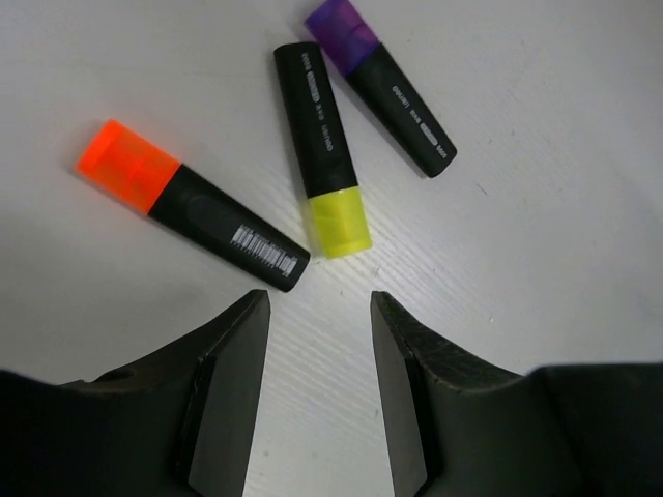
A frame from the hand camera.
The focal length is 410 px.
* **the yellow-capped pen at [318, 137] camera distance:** 193 mm
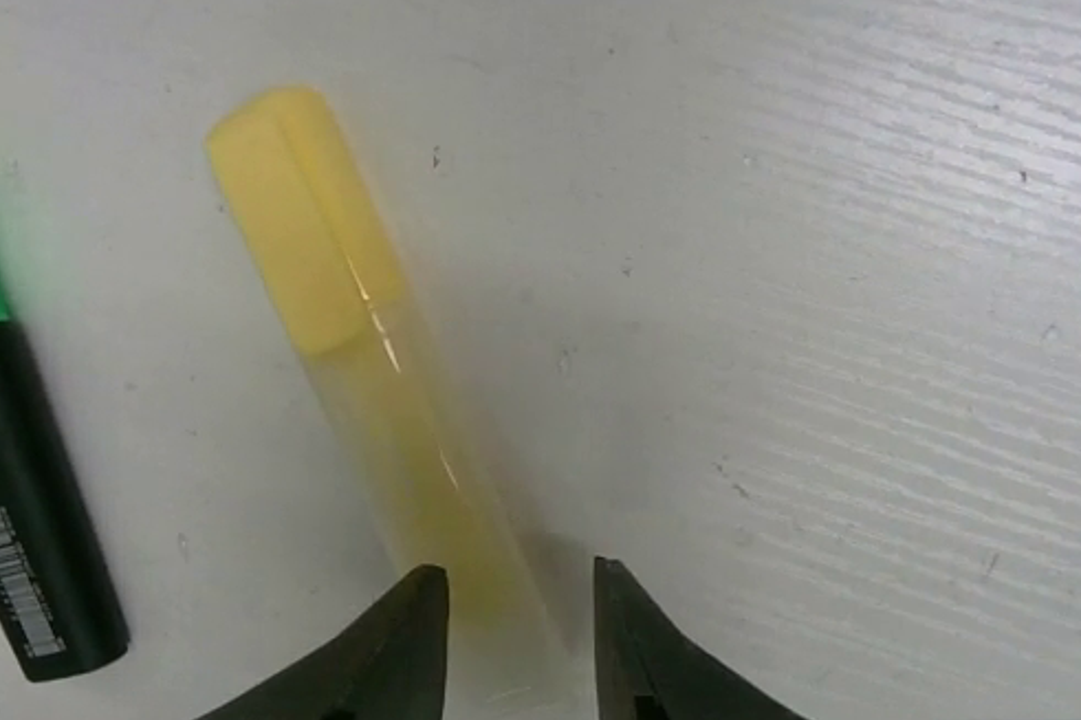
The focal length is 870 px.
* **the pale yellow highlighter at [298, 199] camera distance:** 151 mm
